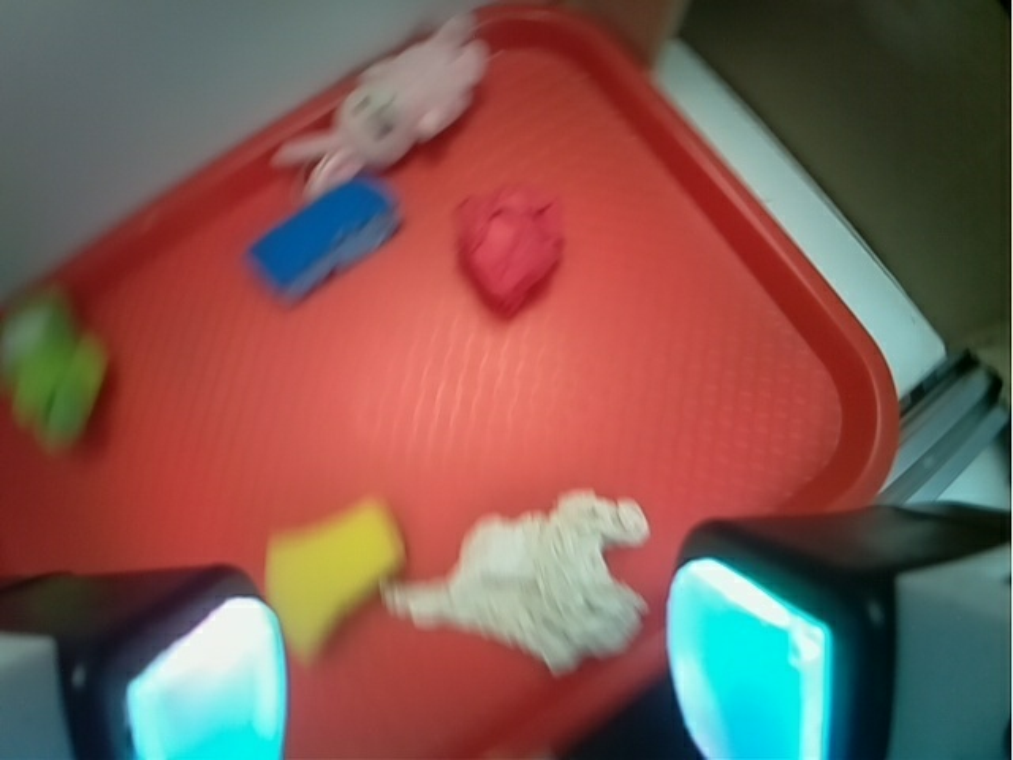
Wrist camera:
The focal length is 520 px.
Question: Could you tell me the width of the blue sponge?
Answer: about 3.7 centimetres

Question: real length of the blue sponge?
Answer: about 7.6 centimetres

